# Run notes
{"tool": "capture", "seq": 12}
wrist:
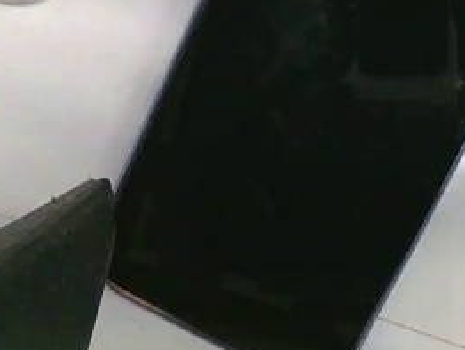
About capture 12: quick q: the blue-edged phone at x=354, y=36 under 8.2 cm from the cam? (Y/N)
N
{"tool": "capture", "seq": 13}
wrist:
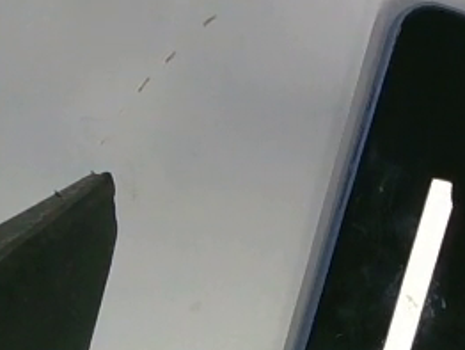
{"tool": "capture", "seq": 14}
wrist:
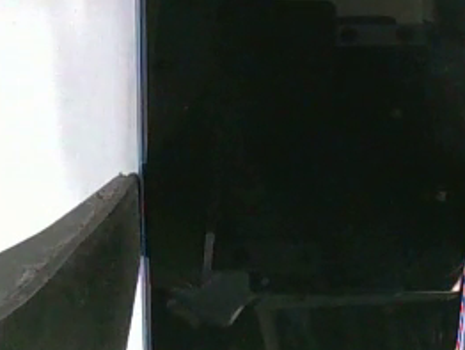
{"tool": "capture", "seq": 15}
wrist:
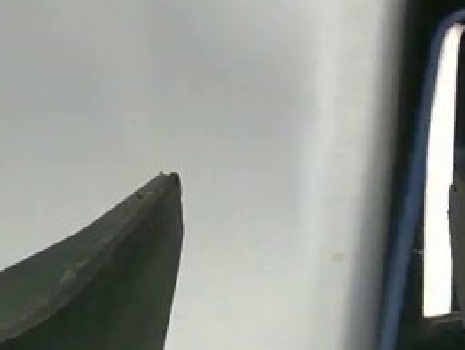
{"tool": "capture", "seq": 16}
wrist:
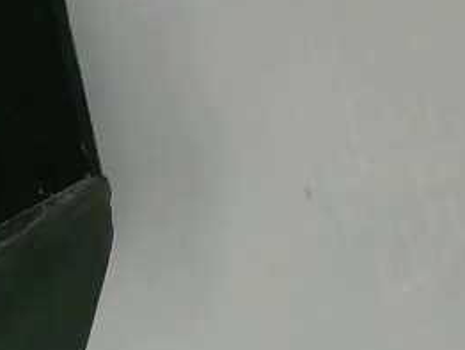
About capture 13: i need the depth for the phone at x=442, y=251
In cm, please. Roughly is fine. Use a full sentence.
The phone at x=442, y=251 has a depth from the camera of 21 cm.
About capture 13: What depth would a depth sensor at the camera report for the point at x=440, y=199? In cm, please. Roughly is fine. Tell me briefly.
The depth of the point at x=440, y=199 is 21 cm.
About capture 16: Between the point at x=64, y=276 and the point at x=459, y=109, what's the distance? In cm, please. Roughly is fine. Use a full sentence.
The Euclidean distance from the point at x=64, y=276 to the point at x=459, y=109 measures 20 cm.
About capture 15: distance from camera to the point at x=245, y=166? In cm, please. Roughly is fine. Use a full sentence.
The distance from the camera to the point at x=245, y=166 is 21 cm.
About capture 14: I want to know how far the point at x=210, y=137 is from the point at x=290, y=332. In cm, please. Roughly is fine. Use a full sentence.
The distance from the point at x=210, y=137 to the point at x=290, y=332 is 5 cm.
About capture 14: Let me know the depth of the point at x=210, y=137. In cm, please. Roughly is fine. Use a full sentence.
Seen from the camera, the point at x=210, y=137 lies at a depth of 14 cm.
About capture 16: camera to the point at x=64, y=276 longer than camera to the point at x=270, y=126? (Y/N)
N
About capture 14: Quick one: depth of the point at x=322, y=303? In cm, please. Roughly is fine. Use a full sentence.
The photo places the point at x=322, y=303 at a depth of 15 cm.
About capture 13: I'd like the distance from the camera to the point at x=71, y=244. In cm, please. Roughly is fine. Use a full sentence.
The range from the camera to the point at x=71, y=244 is 13 cm.
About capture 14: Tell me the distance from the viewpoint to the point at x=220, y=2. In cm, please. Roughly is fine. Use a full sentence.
The point at x=220, y=2 lies at roughly 13 cm from the camera.
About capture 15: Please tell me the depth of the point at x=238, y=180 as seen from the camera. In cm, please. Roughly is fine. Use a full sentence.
The distance between the lens and the point at x=238, y=180 is 21 cm.
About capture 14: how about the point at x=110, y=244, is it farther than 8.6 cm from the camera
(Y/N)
Y
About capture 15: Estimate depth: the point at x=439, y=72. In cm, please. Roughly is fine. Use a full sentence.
Along the camera's viewing axis, the point at x=439, y=72 is 19 cm out.
